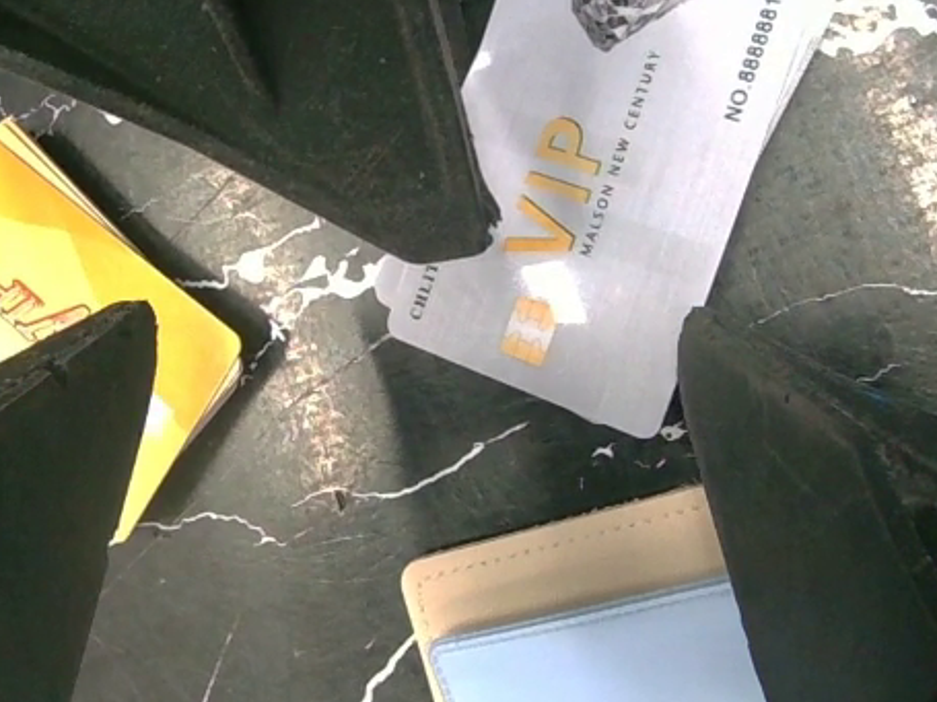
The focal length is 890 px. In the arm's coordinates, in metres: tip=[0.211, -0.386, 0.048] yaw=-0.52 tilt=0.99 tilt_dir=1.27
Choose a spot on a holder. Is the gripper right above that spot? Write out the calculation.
Holder: at (559, 575)
Where the gripper would land: (445, 324)
Offset right in the picture ≈ 0.019 m
Offset up in the picture ≈ -0.046 m
Picture right, in the arm's axes = (cos(yaw), sin(yaw)) = (cos(-0.52), sin(-0.52)) = (0.868, -0.497)
Picture up, in the arm's axes = (-sin(yaw), cos(yaw)) = (0.497, 0.868)
Move = offset right × picture right + offset up × picture up = 0.019 × (0.868, -0.497) + (-0.046) × (0.497, 0.868) = (-0.006, -0.049) m
Goal = tip + move = (0.211, -0.386) + (-0.006, -0.049) = (0.205, -0.435) m
Length of the move = √((-0.006)² + (-0.049)²) = 0.049 m
Lined up (within 0.02 m)? 0.049 ≥ 0.02, so no
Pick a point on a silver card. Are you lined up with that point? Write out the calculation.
Silver card: at (641, 132)
Where the gripper would land: (445, 324)
Offset right in the picture ≈ 0.036 m
Offset up in the picture ≈ 0.034 m
Picture right, in the arm's axes = (cos(yaw), sin(yaw)) = (cos(-0.52), sin(-0.52)) = (0.868, -0.497)
Picture up, in the arm's axes = (-sin(yaw), cos(yaw)) = (0.497, 0.868)
Move = offset right × picture right + offset up × picture up = 0.036 × (0.868, -0.497) + 0.034 × (0.497, 0.868) = (0.048, 0.012) m
Goal = tip + move = (0.211, -0.386) + (0.048, 0.012) = (0.259, -0.374) m
Length of the move = √(0.048² + 0.012²) = 0.049 m
Lined up (within 0.02 m)? 0.049 ≥ 0.02, so no
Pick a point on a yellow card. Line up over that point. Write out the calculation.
Yellow card: at (13, 295)
Where the gripper would land: (445, 324)
Offset right in the picture ≈ -0.104 m
Offset up in the picture ≈ 0.005 m
Picture right, in the arm's axes = (cos(yaw), sin(yaw)) = (cos(-0.52), sin(-0.52)) = (0.868, -0.497)
Picture up, in the arm's axes = (-sin(yaw), cos(yaw)) = (0.497, 0.868)
Move = offset right × picture right + offset up × picture up = -0.104 × (0.868, -0.497) + 0.005 × (0.497, 0.868) = (-0.088, 0.056) m
Goal = tip + move = (0.211, -0.386) + (-0.088, 0.056) = (0.123, -0.330) m
Length of the move = √((-0.088)² + 0.056²) = 0.104 m
Lined up to begin with (within 0.02 m)? 0.104 ≥ 0.02, so no
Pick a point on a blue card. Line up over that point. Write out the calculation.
Blue card: at (600, 668)
Where the gripper would land: (445, 324)
Offset right in the picture ≈ 0.027 m
Offset up in the picture ≈ -0.059 m
Picture right, in the arm's axes = (cos(yaw), sin(yaw)) = (cos(-0.52), sin(-0.52)) = (0.868, -0.497)
Picture up, in the arm's axes = (-sin(yaw), cos(yaw)) = (0.497, 0.868)
Move = offset right × picture right + offset up × picture up = 0.027 × (0.868, -0.497) + (-0.059) × (0.497, 0.868) = (-0.006, -0.065) m
Goal = tip + move = (0.211, -0.386) + (-0.006, -0.065) = (0.205, -0.451) m
Length of the move = √((-0.006)² + (-0.065)²) = 0.065 m
Lined up to begin with (within 0.02 m)? 0.065 ≥ 0.02, so no
